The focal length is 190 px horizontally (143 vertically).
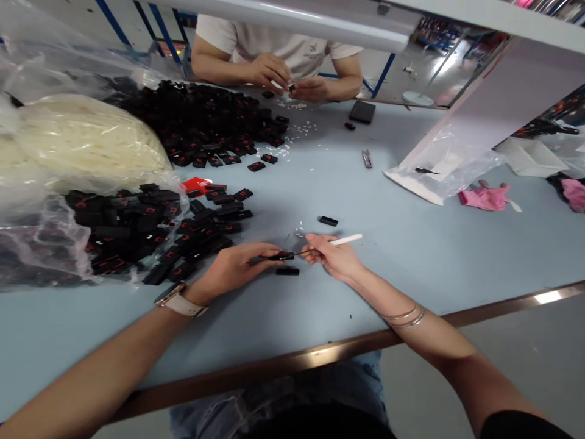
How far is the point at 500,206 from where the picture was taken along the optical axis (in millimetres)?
438

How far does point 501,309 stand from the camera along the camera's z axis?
33.3 centimetres

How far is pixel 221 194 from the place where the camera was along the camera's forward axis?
17.05 inches

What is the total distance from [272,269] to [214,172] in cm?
31.6

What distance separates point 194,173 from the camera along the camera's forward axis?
0.466 meters

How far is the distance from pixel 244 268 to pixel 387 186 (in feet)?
1.364

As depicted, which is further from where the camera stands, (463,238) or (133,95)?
(133,95)

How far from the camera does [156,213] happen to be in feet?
1.204

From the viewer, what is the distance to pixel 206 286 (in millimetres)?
282

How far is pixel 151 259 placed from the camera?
0.344 metres

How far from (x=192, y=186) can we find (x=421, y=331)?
0.516m

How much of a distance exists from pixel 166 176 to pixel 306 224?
0.282m

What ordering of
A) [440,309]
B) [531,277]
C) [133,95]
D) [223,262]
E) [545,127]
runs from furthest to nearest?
[545,127] → [133,95] → [531,277] → [440,309] → [223,262]

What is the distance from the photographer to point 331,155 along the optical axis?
0.521 meters

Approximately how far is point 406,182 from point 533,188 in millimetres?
537

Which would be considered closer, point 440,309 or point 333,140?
point 440,309

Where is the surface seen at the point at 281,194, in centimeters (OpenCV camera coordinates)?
(-2.2, -7.2, 43.7)

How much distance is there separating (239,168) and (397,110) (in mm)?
707

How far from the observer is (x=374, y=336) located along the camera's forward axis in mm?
289

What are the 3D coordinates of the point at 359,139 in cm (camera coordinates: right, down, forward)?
(21.0, -33.0, 57.2)

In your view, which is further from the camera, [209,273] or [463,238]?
[463,238]

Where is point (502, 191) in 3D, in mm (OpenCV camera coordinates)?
(563, -100, 424)

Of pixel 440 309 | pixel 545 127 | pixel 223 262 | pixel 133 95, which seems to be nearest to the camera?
pixel 223 262
